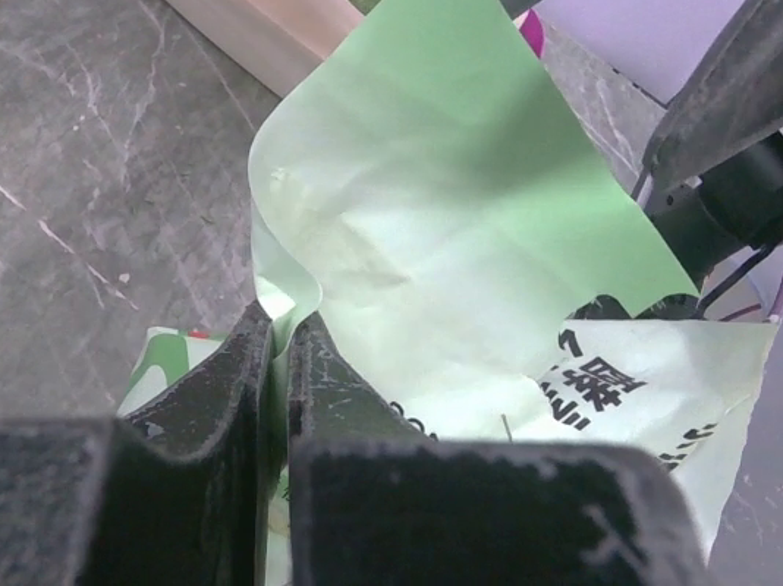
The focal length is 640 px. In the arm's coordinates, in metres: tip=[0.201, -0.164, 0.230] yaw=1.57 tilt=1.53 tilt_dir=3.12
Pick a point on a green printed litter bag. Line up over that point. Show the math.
Green printed litter bag: pixel (447, 223)
Spot straight below the gripper: (163, 518)
Offset right in the image ≈ 0.032 m
Offset up in the image ≈ 0.018 m
Image right, in the arm's axes = (cos(yaw), sin(yaw)) = (cos(1.57), sin(1.57)) = (0.001, 1.000)
Image up, in the arm's axes = (-sin(yaw), cos(yaw)) = (-1.000, 0.001)
Move = offset right × image right + offset up × image up = 0.032 × (0.001, 1.000) + 0.018 × (-1.000, 0.001) = (-0.018, 0.032) m
Goal = tip + move = (0.201, -0.164) + (-0.018, 0.032) = (0.183, -0.132) m
Distance to move = √((-0.018)² + 0.032²) = 0.037 m
Lined up to begin with (within 0.02 m)? 0.037 ≥ 0.02, so no
